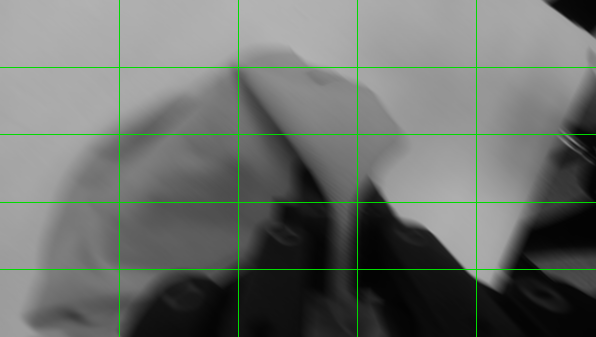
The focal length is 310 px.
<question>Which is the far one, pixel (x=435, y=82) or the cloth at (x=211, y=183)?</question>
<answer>pixel (x=435, y=82)</answer>
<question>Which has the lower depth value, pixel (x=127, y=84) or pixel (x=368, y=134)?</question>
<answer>pixel (x=368, y=134)</answer>
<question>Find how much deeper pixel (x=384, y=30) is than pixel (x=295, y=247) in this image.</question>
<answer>approx. 22.1 cm</answer>
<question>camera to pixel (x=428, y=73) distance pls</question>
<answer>approx. 28.6 cm</answer>
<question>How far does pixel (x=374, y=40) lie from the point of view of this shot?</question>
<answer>approx. 28.5 cm</answer>
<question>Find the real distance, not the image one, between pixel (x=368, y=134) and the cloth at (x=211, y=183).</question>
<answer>approx. 8.5 cm</answer>
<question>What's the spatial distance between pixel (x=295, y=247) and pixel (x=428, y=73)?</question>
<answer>approx. 27.2 cm</answer>
